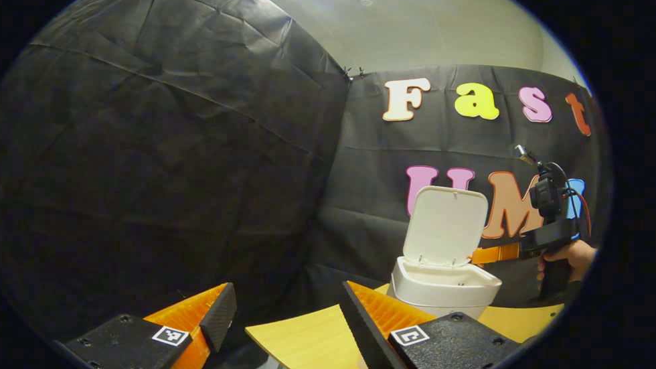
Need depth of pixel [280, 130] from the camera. ~0.687 m
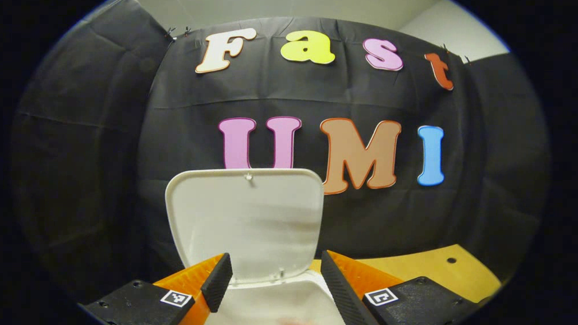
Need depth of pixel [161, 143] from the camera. ~0.628 m
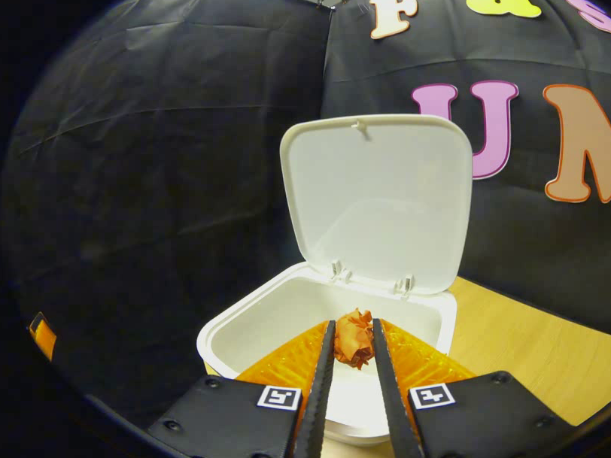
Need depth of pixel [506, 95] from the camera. ~0.364 m
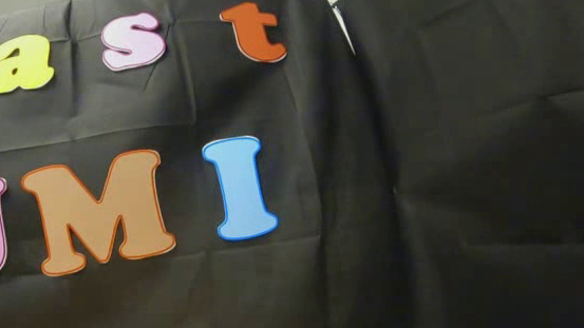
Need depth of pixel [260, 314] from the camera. ~0.845 m
